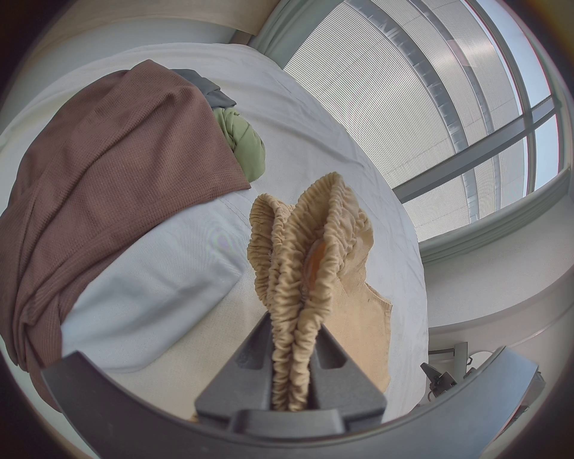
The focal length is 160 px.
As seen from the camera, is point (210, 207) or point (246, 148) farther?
point (246, 148)

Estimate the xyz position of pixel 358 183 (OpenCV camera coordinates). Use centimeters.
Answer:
(26.2, -17.0, 52.4)

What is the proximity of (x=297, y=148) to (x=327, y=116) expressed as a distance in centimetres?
55.1

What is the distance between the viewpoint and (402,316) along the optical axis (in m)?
0.417

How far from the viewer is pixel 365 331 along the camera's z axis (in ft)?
0.816

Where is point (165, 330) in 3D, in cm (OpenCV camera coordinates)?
(-10.8, 8.9, 9.9)

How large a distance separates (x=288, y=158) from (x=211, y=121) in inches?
7.28

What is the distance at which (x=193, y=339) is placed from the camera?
0.392 feet

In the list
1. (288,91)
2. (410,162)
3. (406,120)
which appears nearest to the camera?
(288,91)

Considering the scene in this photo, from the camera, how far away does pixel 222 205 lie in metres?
0.155

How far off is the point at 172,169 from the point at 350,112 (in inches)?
45.55

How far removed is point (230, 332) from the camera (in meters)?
0.144

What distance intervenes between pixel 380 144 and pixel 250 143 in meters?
1.179

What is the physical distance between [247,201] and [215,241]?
6.5 centimetres

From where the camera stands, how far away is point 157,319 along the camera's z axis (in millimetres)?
95

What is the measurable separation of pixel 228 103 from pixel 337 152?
1.352 feet

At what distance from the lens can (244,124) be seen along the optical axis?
0.198m

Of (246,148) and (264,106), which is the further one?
(264,106)

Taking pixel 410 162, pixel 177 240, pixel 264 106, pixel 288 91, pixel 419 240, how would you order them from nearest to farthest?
1. pixel 177 240
2. pixel 264 106
3. pixel 288 91
4. pixel 410 162
5. pixel 419 240

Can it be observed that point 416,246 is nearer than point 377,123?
No

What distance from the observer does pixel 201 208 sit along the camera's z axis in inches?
5.46

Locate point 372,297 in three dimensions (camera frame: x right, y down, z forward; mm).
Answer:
(194, 153, 307)

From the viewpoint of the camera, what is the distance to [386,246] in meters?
0.493
